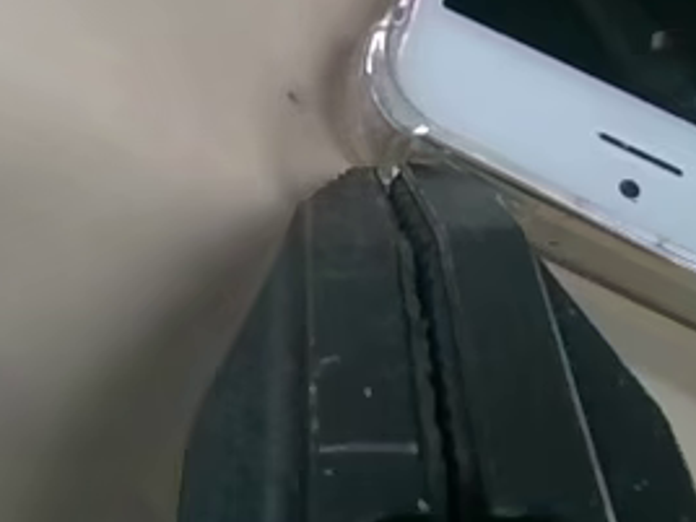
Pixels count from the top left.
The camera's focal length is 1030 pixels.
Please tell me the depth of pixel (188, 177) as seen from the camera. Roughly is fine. 10 centimetres
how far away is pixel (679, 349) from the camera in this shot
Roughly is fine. 11 centimetres
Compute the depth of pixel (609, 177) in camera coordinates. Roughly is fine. 11 centimetres
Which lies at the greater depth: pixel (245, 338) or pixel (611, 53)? Pixel (611, 53)
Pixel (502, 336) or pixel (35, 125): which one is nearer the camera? Pixel (502, 336)
